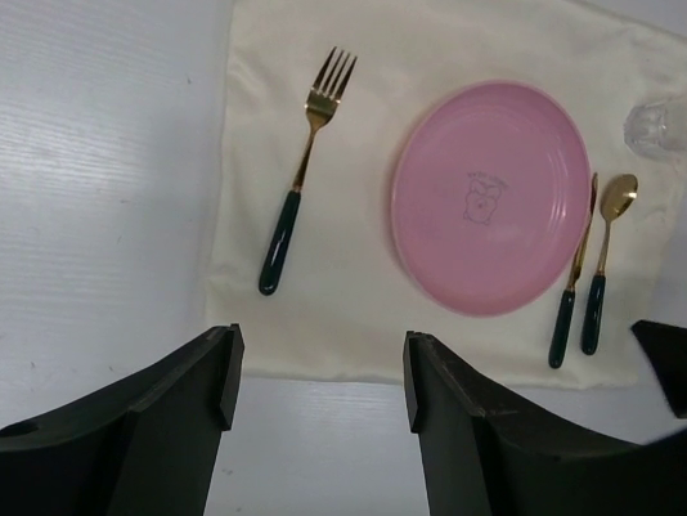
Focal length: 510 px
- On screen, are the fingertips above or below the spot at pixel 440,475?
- above
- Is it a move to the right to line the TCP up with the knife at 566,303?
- yes
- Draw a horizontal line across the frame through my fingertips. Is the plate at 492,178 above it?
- yes
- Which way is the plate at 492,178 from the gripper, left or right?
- right
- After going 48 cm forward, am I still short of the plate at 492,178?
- no
